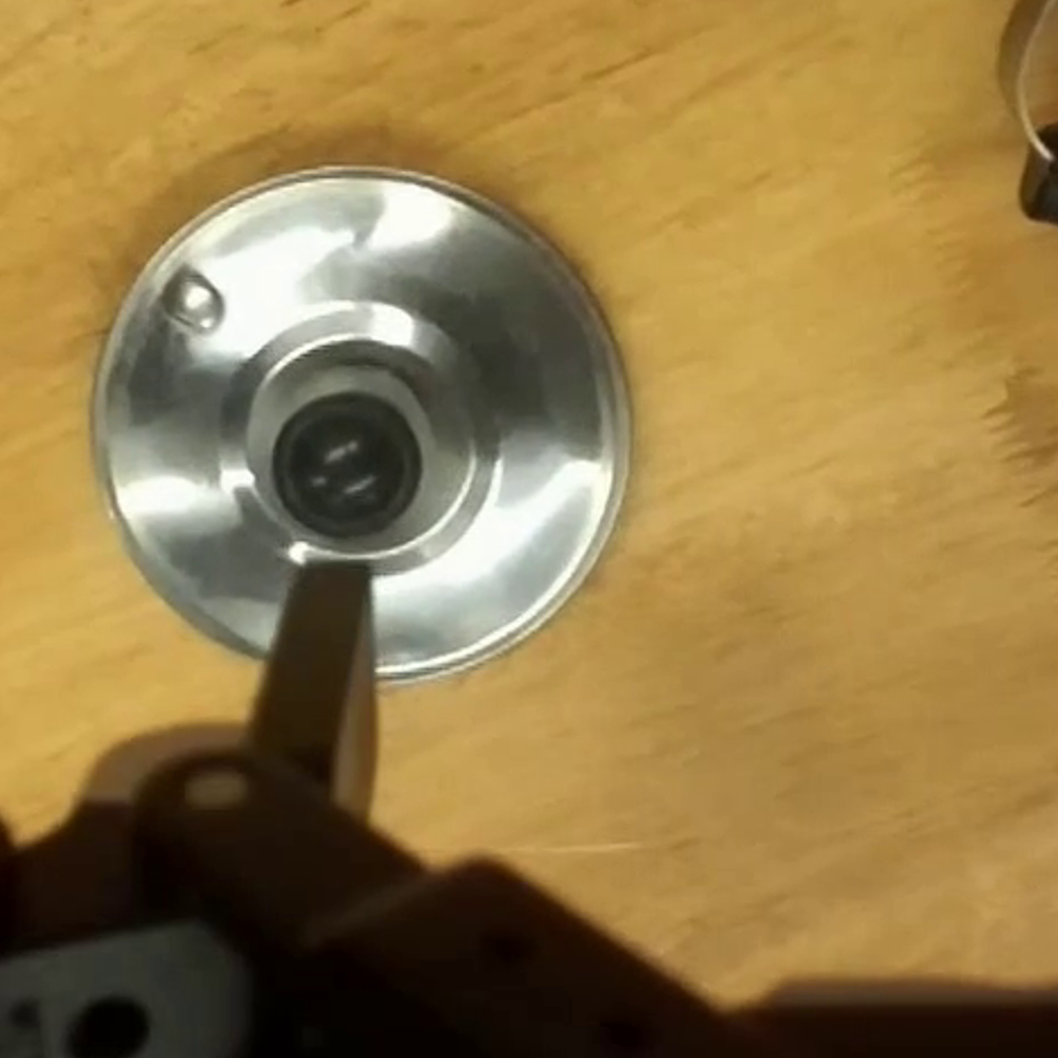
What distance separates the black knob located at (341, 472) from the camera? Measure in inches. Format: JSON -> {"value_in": 11.0}
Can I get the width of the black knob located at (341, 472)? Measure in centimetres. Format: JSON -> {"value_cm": 2.5}
